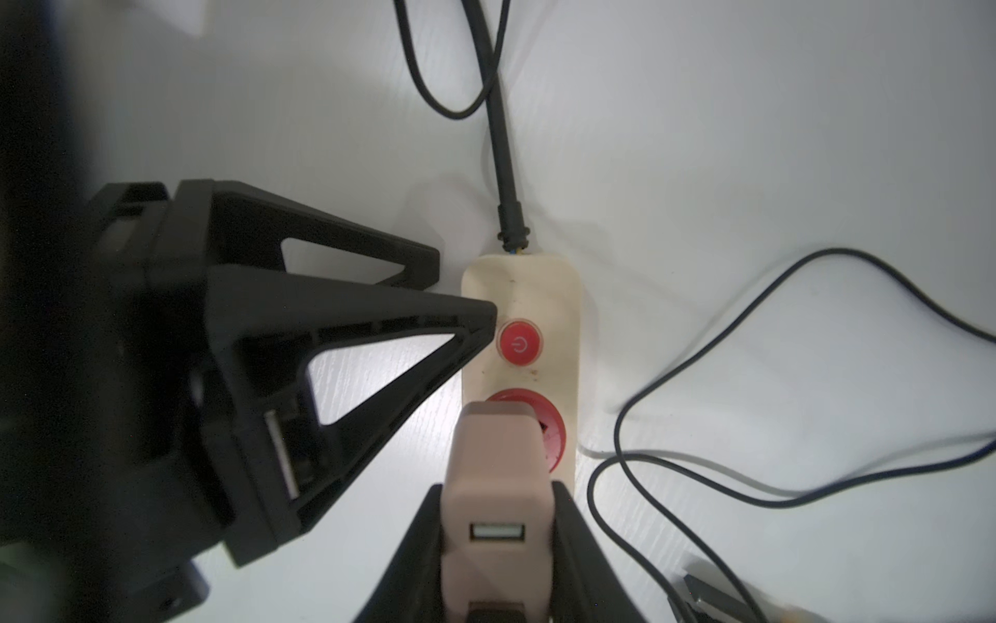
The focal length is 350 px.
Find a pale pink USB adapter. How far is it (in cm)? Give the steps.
Pixel: (496, 502)
Endpoints: (440, 512), (553, 512)
Span in pixels = 553 - 440 = 113 px
Real span ~ 2.4 cm
Depth = focal length * real span / span in pixels = 350 * 2.4 / 113 = 7.4 cm
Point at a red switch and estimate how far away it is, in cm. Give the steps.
Pixel: (520, 342)
Endpoints: (511, 362), (529, 322)
Span in pixels = sqrt((529 - 511)**2 + (362 - 322)**2) = 44 px
Real span ~ 1.6 cm
Depth = focal length * real span / span in pixels = 350 * 1.6 / 44 = 12.7 cm
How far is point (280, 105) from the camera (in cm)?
16.3
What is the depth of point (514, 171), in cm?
15.7
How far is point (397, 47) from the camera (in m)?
0.154
